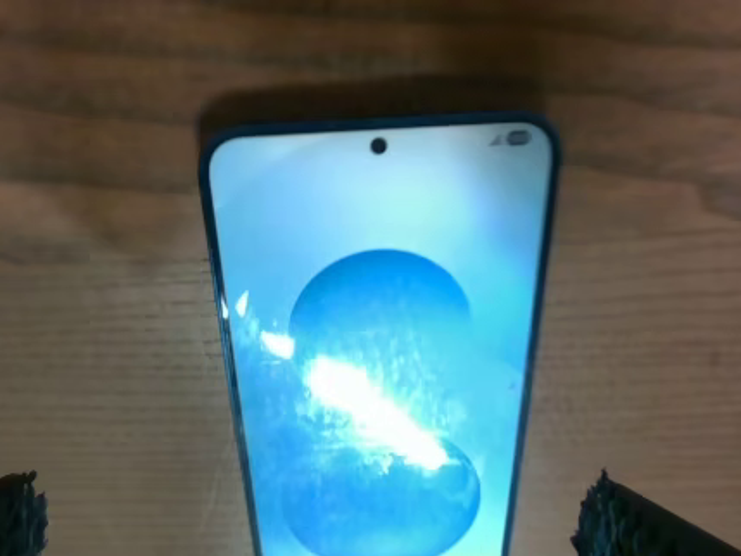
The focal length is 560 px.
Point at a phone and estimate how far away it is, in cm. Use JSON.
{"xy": [377, 218], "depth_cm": 12.3}
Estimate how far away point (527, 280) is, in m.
0.130
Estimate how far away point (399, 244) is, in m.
0.125
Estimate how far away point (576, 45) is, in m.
0.115
